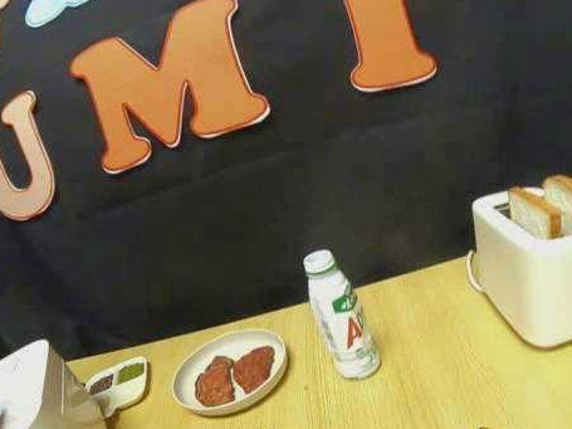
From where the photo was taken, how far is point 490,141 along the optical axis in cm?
65.2

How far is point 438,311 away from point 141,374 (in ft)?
1.737

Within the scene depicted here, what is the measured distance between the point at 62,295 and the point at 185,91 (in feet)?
2.097

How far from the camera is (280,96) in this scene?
0.678 m

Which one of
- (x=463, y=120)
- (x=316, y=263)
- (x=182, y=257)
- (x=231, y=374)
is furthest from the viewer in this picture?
(x=182, y=257)

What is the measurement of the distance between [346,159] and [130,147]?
41.5cm

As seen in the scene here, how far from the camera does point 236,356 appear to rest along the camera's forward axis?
60.4cm

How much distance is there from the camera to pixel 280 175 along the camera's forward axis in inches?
28.44

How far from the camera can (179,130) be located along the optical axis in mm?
712

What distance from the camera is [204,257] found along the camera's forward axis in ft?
2.607

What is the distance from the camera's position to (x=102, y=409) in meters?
0.562

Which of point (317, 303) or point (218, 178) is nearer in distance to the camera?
point (317, 303)

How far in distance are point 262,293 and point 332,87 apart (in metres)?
0.470

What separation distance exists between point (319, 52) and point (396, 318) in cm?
51.6

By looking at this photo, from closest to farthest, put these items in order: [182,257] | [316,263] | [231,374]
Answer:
[316,263]
[231,374]
[182,257]

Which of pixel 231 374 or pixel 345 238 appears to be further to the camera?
pixel 345 238

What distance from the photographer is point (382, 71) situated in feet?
2.120

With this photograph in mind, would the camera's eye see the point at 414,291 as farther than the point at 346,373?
Yes

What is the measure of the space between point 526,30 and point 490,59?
10.8 cm

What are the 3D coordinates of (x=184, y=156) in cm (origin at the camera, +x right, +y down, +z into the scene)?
(-19.2, -12.4, 73.1)

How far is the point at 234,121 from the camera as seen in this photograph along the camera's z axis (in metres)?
0.698

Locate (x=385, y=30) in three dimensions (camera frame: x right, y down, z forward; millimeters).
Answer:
(154, -370, 624)

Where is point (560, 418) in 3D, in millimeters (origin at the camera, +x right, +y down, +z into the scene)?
(246, 212, 261)
